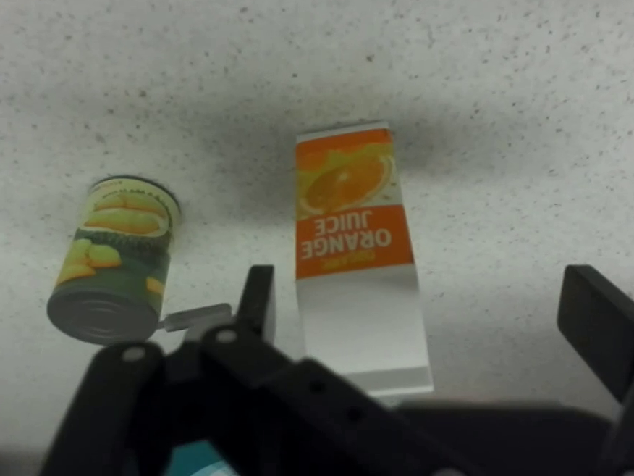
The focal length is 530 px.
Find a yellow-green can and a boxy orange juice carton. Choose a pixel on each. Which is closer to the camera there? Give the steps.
Yellow-green can: at (106, 299), depth ≈ 20.2 cm
Boxy orange juice carton: at (360, 310), depth ≈ 17.2 cm
Compare the depths: 17.2 < 20.2
Answer: boxy orange juice carton
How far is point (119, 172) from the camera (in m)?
0.236
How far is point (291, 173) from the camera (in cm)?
23.8
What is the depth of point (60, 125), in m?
0.216
